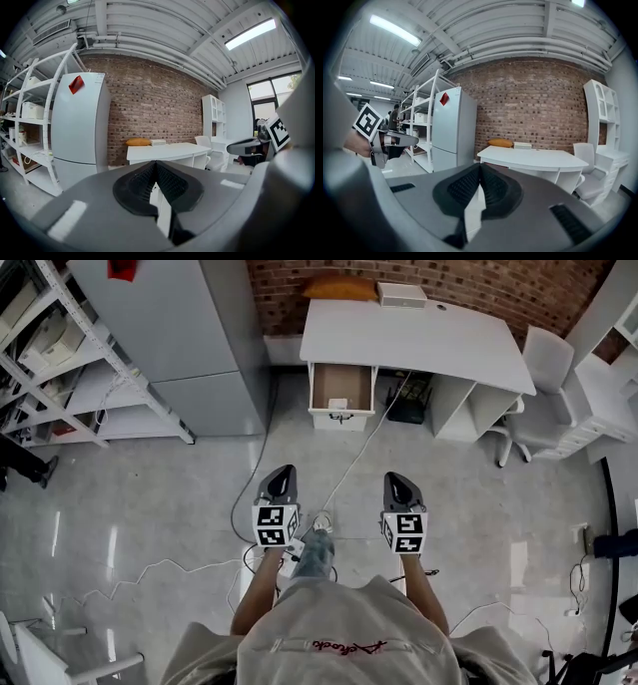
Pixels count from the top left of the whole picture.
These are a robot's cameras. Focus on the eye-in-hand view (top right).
Which of these two is further from the camera: the desk located at (535, 159), the point at (420, 107)?
=> The point at (420, 107)
Depth ordering question: the point at (504, 65) in front of the point at (460, 74) relative to the camera? (Y/N)
=> Y
Which has more distance from the camera: the point at (457, 186) or the point at (496, 136)?
=> The point at (496, 136)
Work out how far the point at (504, 65) is from the point at (457, 186).
=> 1.87 m
What's the distance to the point at (467, 108) from the camera position?
=> 1.05 m
i need the depth for the point at (423, 93)
=> 1.63 m
